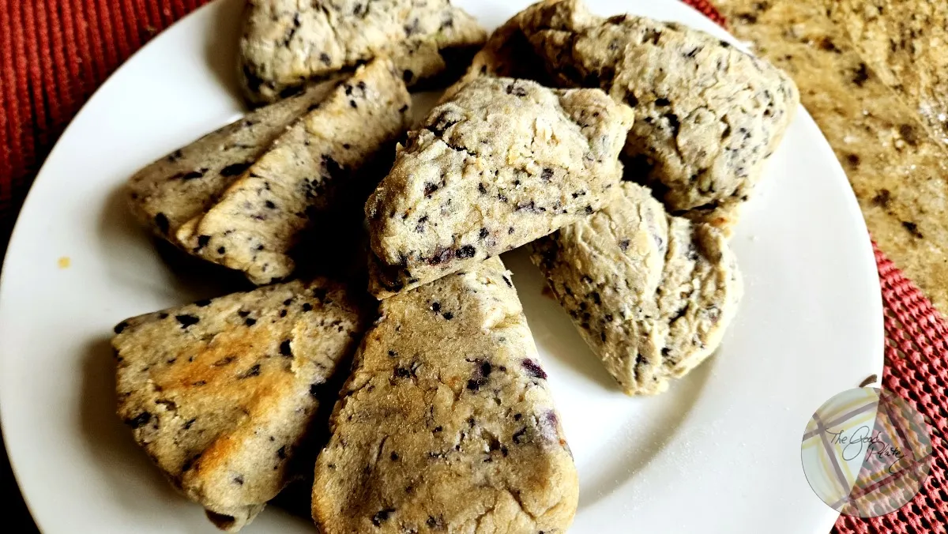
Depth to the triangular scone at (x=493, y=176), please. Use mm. About 236mm.
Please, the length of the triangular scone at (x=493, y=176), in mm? About 83mm.
